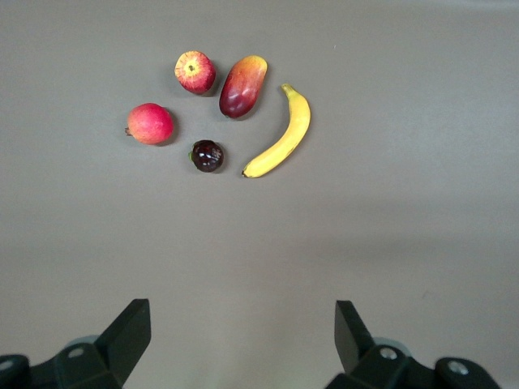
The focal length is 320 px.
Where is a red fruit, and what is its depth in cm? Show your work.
Pixel: (150, 123)
Edges: (127, 123), (173, 123)
Apparent size = 173 − 127 = 46 px
Physical size ≈ 7.9 cm
Depth = focal length × physical size ÷ apparent size = 320 × 7.9 ÷ 46 = 55.0 cm
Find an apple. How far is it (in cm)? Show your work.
Pixel: (195, 72)
Edges: (182, 85), (209, 58)
Apparent size = √((209 − 182)² + (85 − 58)²) = 38 px
Physical size ≈ 6.7 cm
Depth = focal length × physical size ÷ apparent size = 320 × 6.7 ÷ 38 = 56.4 cm
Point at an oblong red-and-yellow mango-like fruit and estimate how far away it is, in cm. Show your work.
Pixel: (244, 83)
Edges: (230, 116), (255, 55)
Apparent size = √((255 − 230)² + (116 − 55)²) = 66 px
Physical size ≈ 11.8 cm
Depth = focal length × physical size ÷ apparent size = 320 × 11.8 ÷ 66 = 57.2 cm
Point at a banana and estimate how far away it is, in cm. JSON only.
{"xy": [280, 150], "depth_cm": 58.2}
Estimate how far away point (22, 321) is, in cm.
68.0
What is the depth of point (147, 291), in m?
0.66
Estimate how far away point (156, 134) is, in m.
0.57
